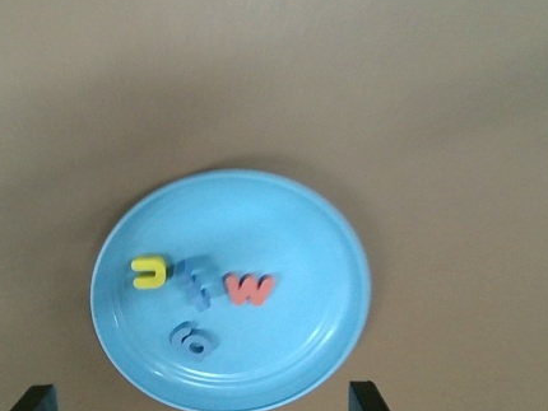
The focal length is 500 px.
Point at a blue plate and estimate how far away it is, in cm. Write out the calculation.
Position in the image: (207, 354)
Edge pixels: (92, 293), (370, 293)
Span in the image = 370 - 92 = 278 px
Actual span ≈ 19.4 cm
Distance = focal length · actual span / span in the image = 500 · 19.4 / 278 = 34.9 cm
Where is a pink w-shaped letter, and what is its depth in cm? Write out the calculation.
Position in the image: (244, 290)
Edge pixels: (226, 288), (271, 291)
Span in the image = √((271 - 226)² + (291 - 288)²) = 45 px
Actual span ≈ 3.3 cm
Distance = focal length · actual span / span in the image = 500 · 3.3 / 45 = 36.7 cm
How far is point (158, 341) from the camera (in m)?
0.38
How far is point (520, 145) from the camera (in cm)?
34.2
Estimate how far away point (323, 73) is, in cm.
31.9
